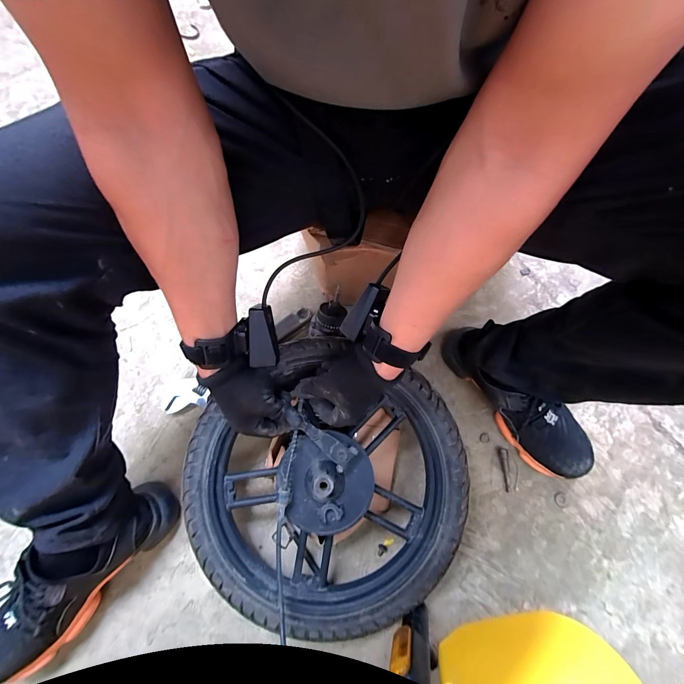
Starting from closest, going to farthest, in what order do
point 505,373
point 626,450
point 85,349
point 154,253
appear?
point 154,253
point 85,349
point 505,373
point 626,450

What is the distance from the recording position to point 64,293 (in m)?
0.270

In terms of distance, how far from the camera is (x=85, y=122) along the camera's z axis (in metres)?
0.205

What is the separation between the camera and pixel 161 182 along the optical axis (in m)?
0.232

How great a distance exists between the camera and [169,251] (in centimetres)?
26.1

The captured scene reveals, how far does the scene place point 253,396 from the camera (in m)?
0.363

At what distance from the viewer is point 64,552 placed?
0.376 m

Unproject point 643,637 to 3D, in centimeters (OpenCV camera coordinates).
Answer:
(41.4, 40.6, 43.8)

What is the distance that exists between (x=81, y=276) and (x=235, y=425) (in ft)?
0.686

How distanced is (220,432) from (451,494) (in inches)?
12.52

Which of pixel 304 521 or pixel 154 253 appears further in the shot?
pixel 304 521

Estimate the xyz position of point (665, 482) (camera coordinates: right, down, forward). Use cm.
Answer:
(50.0, 21.7, 49.3)

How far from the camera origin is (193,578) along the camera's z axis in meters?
0.474

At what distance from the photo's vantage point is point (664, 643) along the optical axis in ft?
1.427

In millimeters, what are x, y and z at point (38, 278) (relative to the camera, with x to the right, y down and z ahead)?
(-243, -51, 256)

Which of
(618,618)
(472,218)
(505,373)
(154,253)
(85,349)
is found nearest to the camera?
(472,218)

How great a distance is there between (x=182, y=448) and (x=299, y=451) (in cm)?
23.8

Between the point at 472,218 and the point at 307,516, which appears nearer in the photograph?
the point at 472,218

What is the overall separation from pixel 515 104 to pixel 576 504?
0.558 metres

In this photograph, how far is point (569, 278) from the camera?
61.1 centimetres

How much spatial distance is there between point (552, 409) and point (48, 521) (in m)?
0.647

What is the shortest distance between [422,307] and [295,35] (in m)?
0.199

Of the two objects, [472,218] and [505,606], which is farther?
[505,606]
